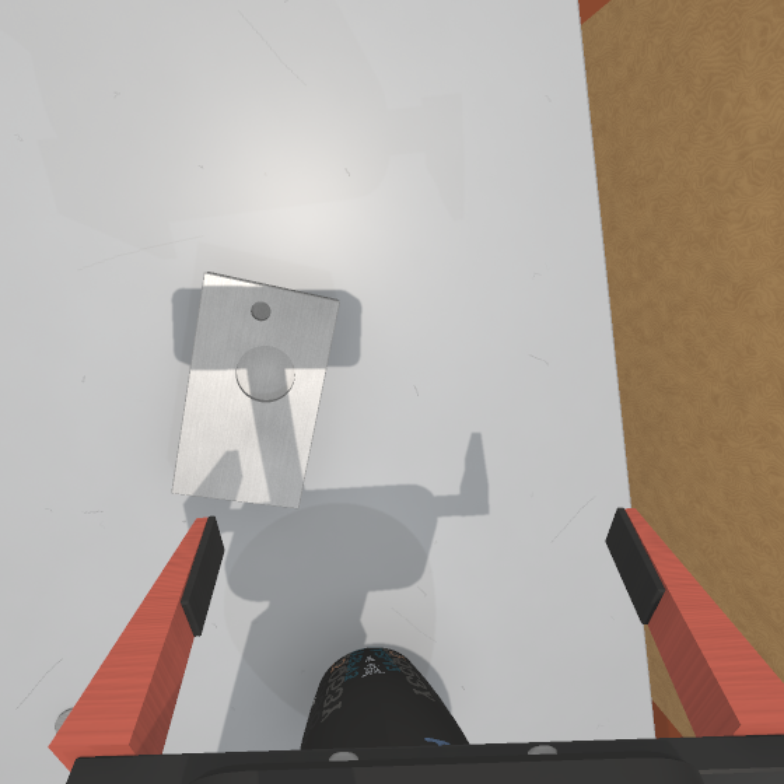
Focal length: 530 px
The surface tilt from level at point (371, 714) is 81°.
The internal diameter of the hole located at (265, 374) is 25mm.
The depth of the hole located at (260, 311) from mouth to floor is 9mm.
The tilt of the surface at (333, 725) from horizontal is 81°.
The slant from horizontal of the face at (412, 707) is 81°.
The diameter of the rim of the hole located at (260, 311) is 8mm.
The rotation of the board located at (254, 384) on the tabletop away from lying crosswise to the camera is 77°.
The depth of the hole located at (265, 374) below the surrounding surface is 4mm.
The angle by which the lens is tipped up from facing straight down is 17°.
